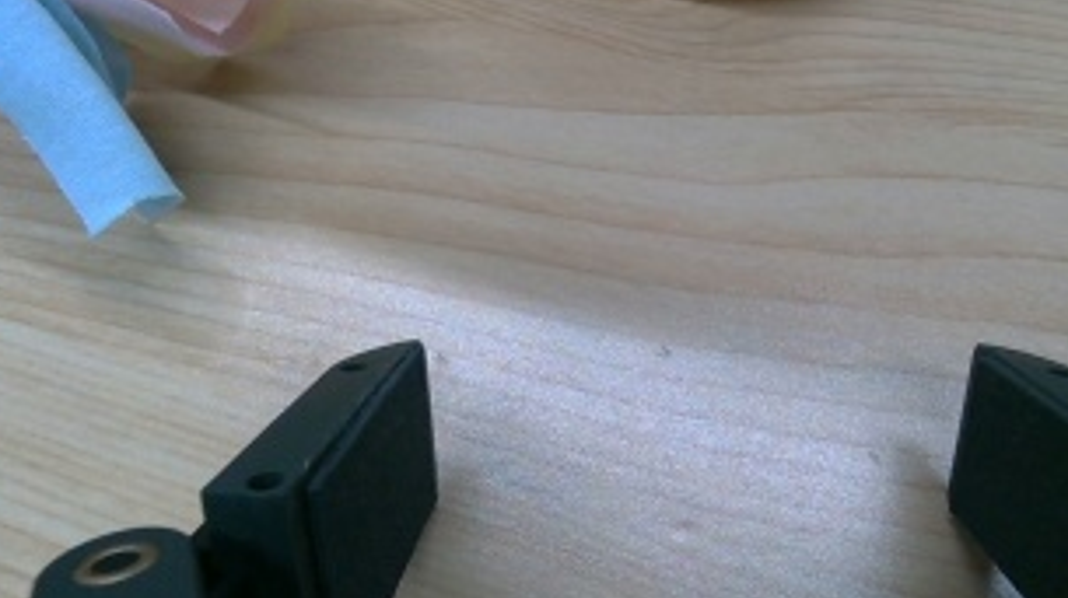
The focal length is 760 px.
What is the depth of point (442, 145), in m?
0.134
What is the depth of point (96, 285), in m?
0.119
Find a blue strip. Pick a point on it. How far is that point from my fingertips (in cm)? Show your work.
Where the fingertips would meet: pixel (692, 411), depth ≈ 11.2 cm
Blue strip: pixel (50, 96), depth ≈ 10.3 cm
Ahead = object depth - fingertip depth = 10.3 - 11.2 = -0.9 cm
Right of the fingertips ≈ -8.8 cm
Down from the fingertips ≈ -4.4 cm
Distance = √(ahead² + right² + down²) = √((-0.9)² + (-8.8)² + (-4.4)²) = 9.9 cm
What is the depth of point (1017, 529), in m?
0.080
